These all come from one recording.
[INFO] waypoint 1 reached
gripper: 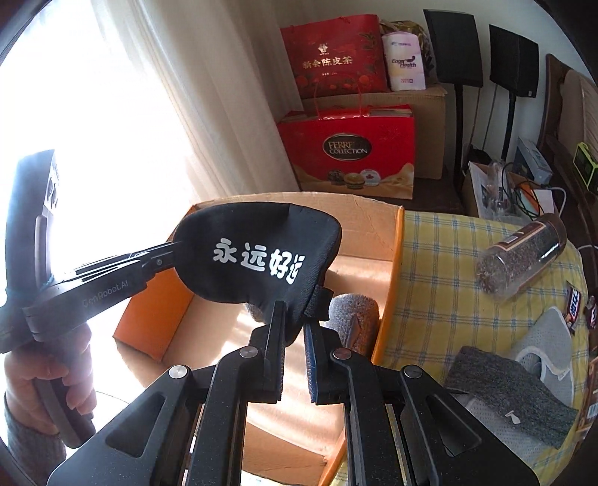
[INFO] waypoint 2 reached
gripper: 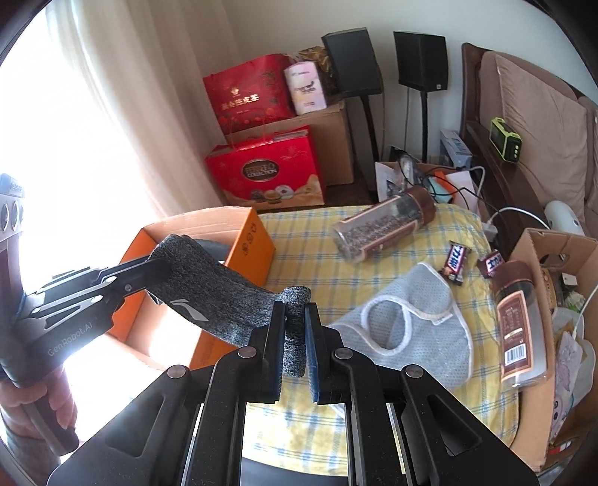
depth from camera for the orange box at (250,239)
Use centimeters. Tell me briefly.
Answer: Around 31 cm.
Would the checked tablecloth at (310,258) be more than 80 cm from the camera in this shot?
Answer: No.
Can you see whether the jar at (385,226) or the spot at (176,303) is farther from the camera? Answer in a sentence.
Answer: That would be the jar at (385,226).
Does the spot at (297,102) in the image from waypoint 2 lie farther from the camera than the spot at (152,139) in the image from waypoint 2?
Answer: Yes.
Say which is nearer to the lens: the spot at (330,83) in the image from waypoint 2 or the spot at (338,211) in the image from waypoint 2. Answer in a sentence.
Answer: The spot at (338,211) in the image from waypoint 2 is closer to the camera.
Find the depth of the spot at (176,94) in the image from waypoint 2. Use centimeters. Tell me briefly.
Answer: Maybe 45 cm.
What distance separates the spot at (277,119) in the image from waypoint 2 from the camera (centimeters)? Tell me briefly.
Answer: Around 59 cm.
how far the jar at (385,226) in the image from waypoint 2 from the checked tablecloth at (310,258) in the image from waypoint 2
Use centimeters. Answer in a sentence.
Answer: It comes to 13 cm.
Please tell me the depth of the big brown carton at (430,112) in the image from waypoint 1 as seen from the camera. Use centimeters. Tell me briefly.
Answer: Maybe 41 cm.
